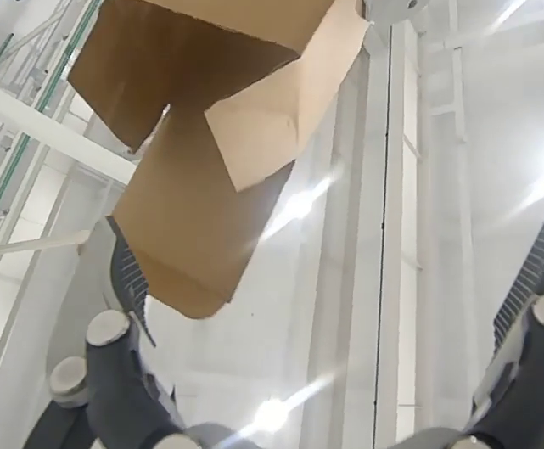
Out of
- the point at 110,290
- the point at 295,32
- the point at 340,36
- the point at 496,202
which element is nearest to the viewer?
the point at 110,290

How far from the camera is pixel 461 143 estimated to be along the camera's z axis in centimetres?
419.8

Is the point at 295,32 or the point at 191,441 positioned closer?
the point at 191,441

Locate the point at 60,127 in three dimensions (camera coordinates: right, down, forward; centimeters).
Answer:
(-161.5, -75.5, 327.5)

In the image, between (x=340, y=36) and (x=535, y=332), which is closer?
(x=535, y=332)

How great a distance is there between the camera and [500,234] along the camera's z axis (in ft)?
12.631

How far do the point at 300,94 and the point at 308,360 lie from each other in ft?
14.755

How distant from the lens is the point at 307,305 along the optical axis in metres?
4.518

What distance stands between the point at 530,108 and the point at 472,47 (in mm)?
1060

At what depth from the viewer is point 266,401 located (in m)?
4.341

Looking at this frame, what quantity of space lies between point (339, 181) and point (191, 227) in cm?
476.8

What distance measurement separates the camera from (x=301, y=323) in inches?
176.49

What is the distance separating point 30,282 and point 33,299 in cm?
21.8

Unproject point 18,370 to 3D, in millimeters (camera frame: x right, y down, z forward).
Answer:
(-2861, 1667, 4978)

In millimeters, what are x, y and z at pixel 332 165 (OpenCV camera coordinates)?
(816, -723, 4883)

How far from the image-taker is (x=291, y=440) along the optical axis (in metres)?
4.193

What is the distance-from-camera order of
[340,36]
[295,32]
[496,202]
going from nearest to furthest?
[295,32] → [340,36] → [496,202]

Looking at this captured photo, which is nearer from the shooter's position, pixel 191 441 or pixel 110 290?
pixel 191 441

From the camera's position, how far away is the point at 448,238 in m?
4.137

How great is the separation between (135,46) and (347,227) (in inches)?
182.52

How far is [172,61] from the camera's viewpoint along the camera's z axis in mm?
178

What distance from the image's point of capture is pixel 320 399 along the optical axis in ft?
14.053

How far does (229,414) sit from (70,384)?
4.684 metres
